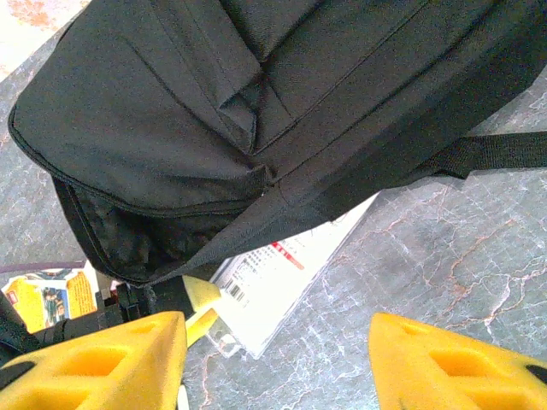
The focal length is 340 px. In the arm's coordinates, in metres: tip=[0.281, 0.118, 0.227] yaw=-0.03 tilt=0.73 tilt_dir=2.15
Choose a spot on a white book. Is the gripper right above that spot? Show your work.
White book: at (281, 273)
Spot straight below the gripper: (392, 271)
Gap right in the image ≈ -0.099 m
Gap up in the image ≈ -0.004 m
Image right, in the arm's axes = (cos(yaw), sin(yaw)) = (cos(-0.03), sin(-0.03)) = (1.000, -0.030)
Image up, in the arm's axes = (-sin(yaw), cos(yaw)) = (0.030, 1.000)
Move = gap right × image right + gap up × image up = -0.099 × (1.000, -0.030) + (-0.004) × (0.030, 1.000) = (-0.099, -0.001) m
Goal = tip + move = (0.281, 0.118) + (-0.099, -0.001) = (0.182, 0.117) m
Distance to move = √((-0.099)² + (-0.001)²) = 0.099 m
Lined up (within 0.02 m)? 0.099 ≥ 0.02, so no
